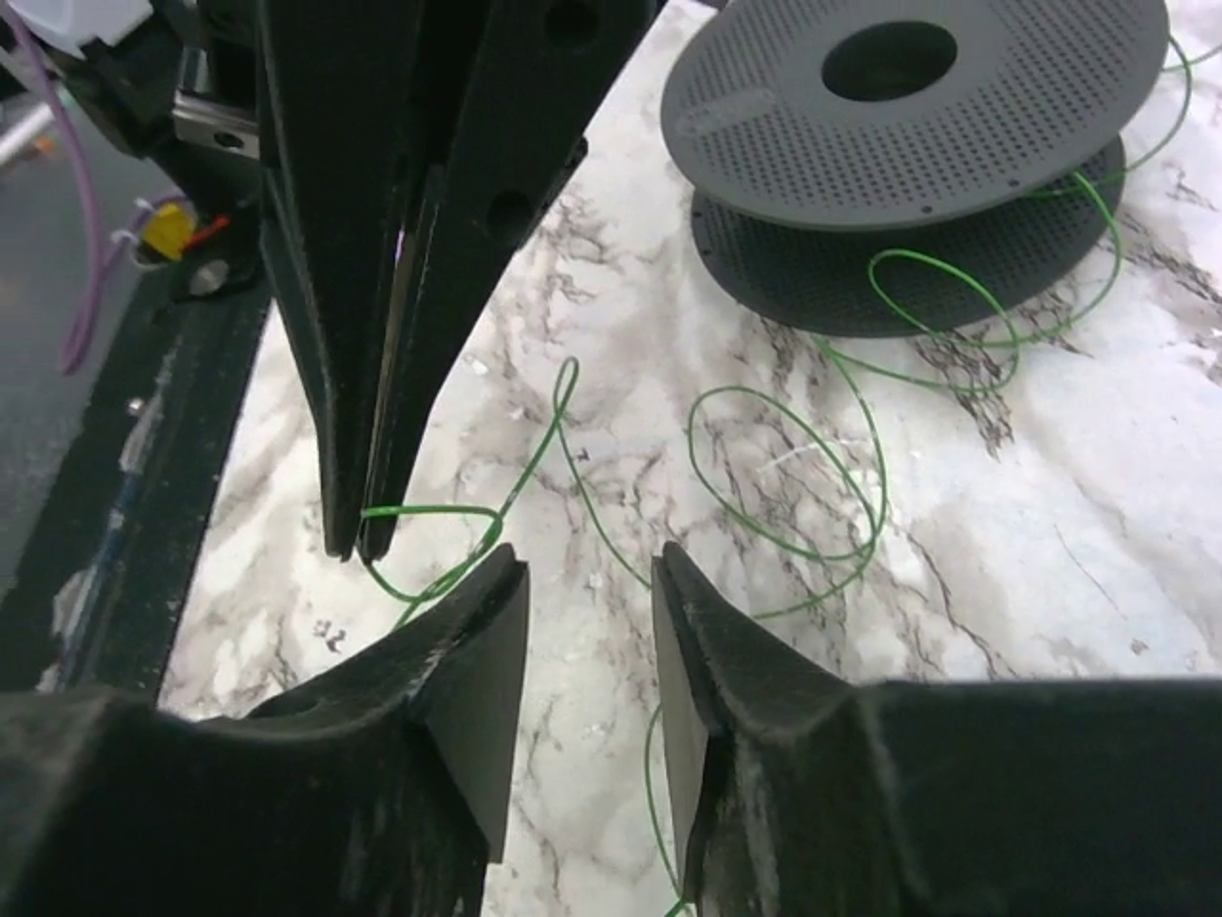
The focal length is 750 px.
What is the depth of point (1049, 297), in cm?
31.1
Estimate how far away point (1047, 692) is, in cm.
3.4
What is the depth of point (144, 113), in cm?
44.5
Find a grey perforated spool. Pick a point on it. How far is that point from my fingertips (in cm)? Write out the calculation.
Where the fingertips would meet: pixel (587, 562), depth: about 14.9 cm
Grey perforated spool: pixel (816, 113), depth: about 31.2 cm
Forward = object depth - fingertip depth = 31.2 - 14.9 = 16.3 cm
Right of the fingertips: about 8.9 cm
Down from the fingertips: about -16.6 cm
Straight-line distance = sqrt(forward^2 + right^2 + down^2) = sqrt(16.3^2 + 8.9^2 + (-16.6)^2) = 24.9 cm
